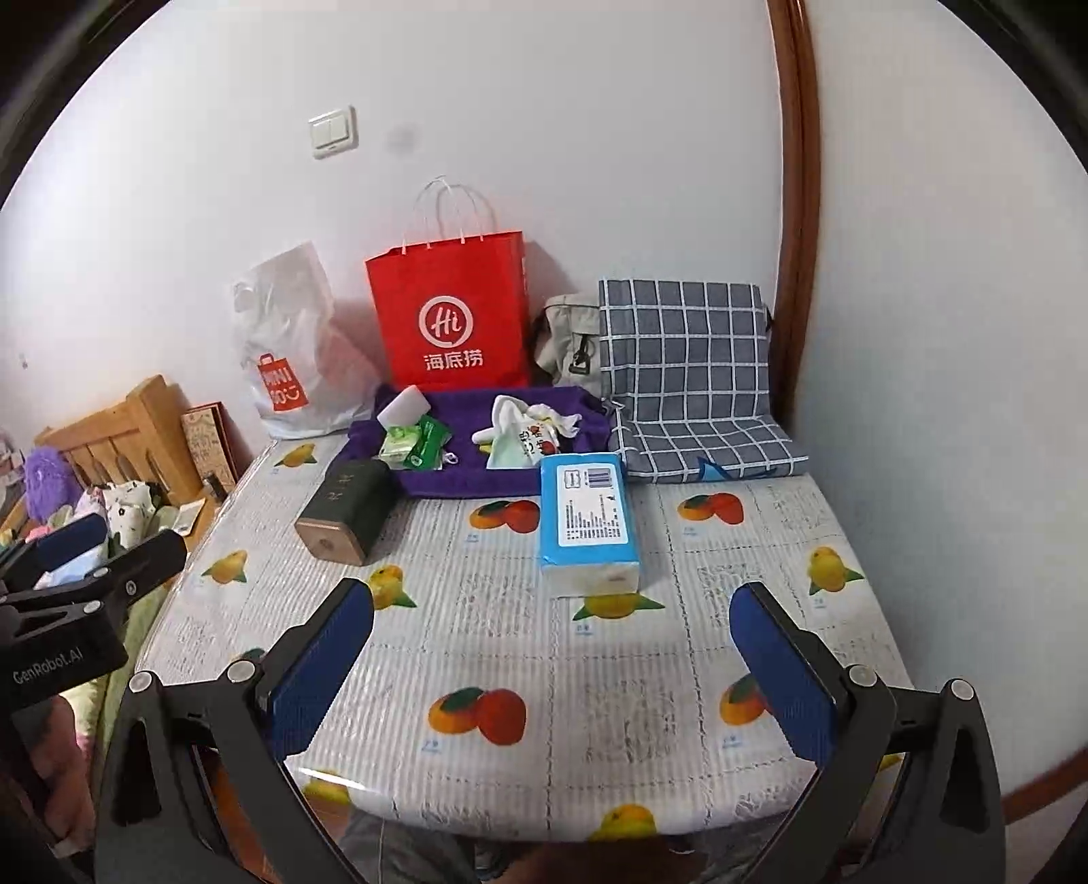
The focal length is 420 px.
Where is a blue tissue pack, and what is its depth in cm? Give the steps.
Position in the image: (587, 529)
Opposite edges: (540, 528), (631, 520)
Size in the image = sqrt((631 - 540)^2 + (528 - 520)^2) = 91 px
Actual size: about 8.8 cm
Distance from the camera = focal length * actual size / size in the image = 420 * 8.8 / 91 = 40.6 cm
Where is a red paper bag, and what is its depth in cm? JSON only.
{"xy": [451, 302], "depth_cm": 58.1}
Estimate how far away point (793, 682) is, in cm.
7.2
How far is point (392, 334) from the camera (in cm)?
61.3
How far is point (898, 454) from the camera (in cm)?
43.7
